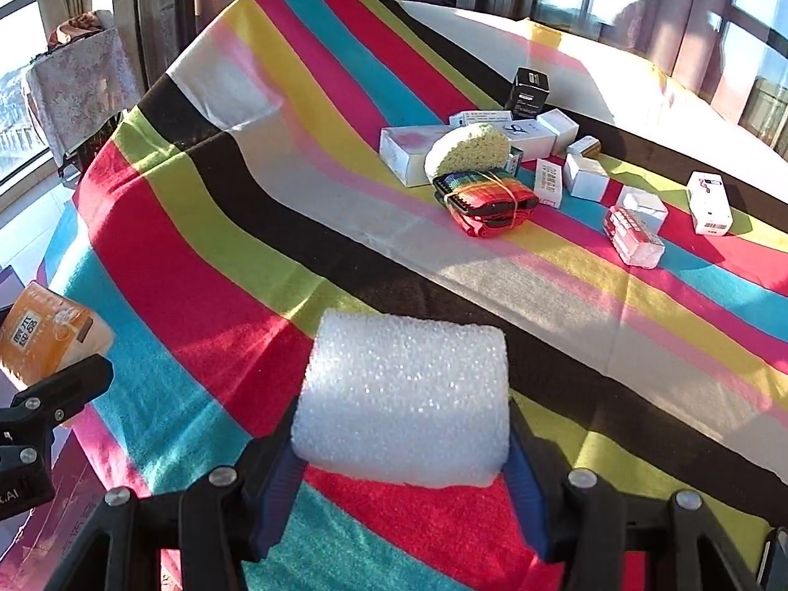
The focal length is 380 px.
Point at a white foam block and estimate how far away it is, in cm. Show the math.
Location: (400, 400)
Opposite edges: (301, 388), (508, 412)
Size in pixels = sqrt((508 - 301)^2 + (412 - 388)^2) = 208 px
Real size ≈ 5.6 cm
Depth = focal length * real size / size in pixels = 380 * 5.6 / 208 = 10.2 cm
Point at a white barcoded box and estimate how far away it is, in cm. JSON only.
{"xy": [586, 179], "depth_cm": 35.0}
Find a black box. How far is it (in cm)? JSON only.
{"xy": [531, 89], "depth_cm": 37.9}
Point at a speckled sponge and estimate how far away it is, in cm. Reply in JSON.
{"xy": [479, 145], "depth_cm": 29.0}
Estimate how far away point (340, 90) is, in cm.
35.8
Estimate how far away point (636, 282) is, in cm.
27.8
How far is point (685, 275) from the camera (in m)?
0.296
